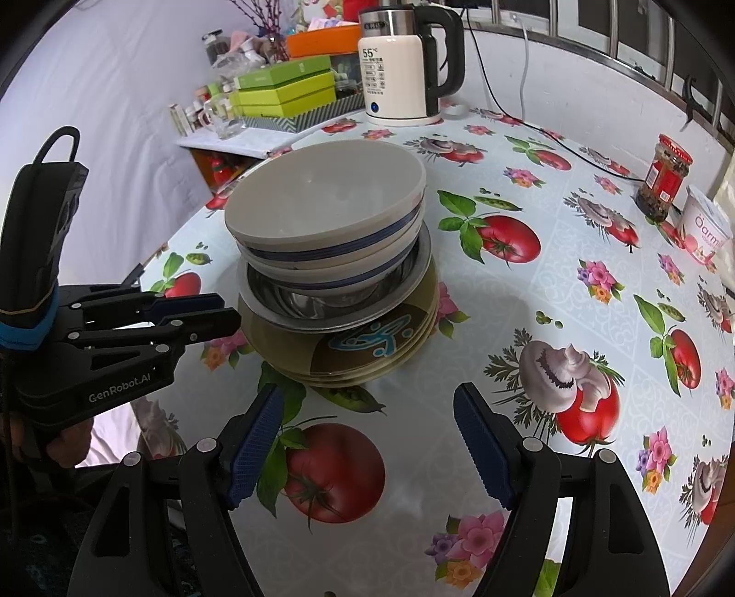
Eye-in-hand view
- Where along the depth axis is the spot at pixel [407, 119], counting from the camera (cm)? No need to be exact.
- Somewhere near 41 cm.
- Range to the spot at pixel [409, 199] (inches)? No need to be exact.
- The depth is 4 in.
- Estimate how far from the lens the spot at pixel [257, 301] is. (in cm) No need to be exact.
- Somewhere near 16 cm.
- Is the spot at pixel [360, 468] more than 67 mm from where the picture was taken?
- yes
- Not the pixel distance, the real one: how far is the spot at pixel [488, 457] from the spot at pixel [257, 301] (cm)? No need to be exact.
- 14 cm
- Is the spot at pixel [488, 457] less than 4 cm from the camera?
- no
